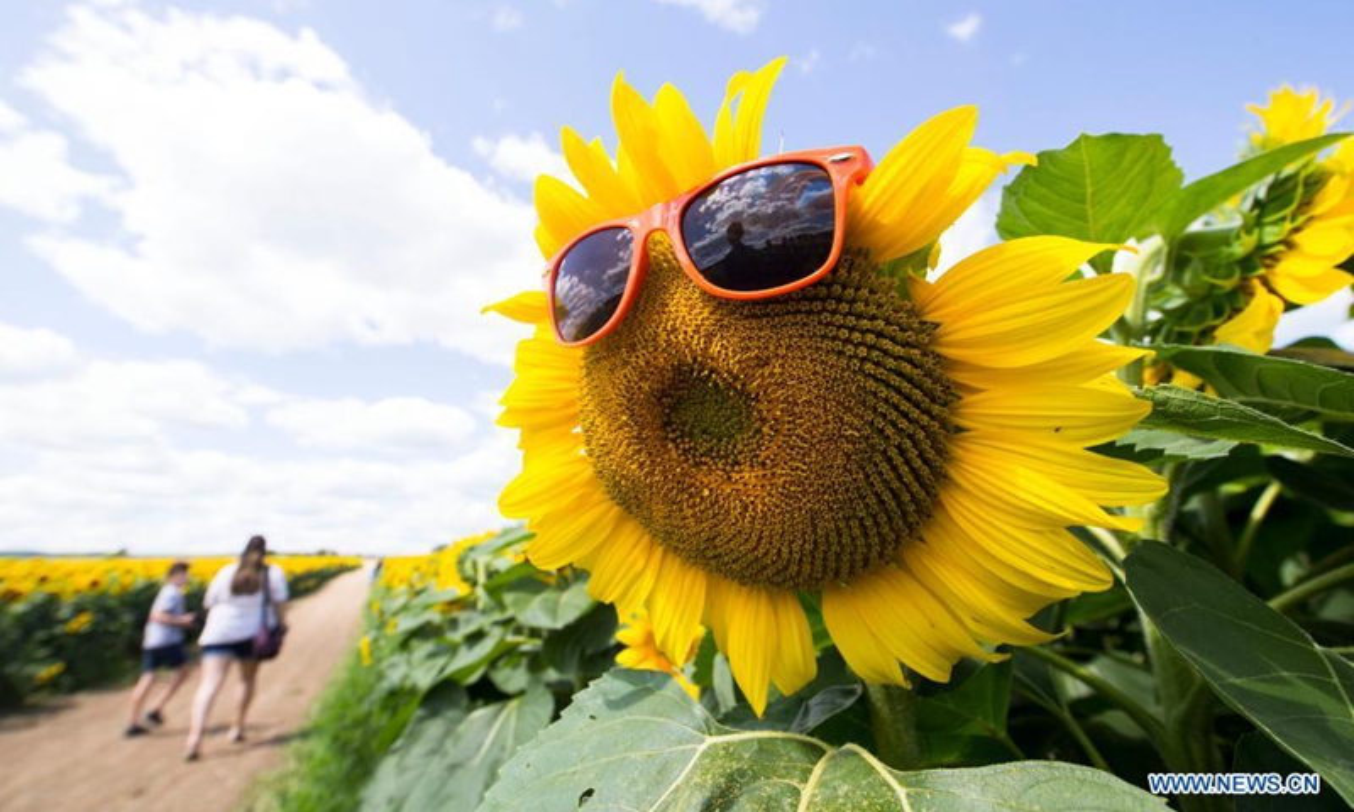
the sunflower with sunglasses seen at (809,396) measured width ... 26.4 cm.
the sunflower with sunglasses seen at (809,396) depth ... 36.3 cm.
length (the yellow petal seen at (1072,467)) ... 7.8 cm.
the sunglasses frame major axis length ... 14.4 cm.
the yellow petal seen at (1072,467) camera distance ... 33.5 cm.
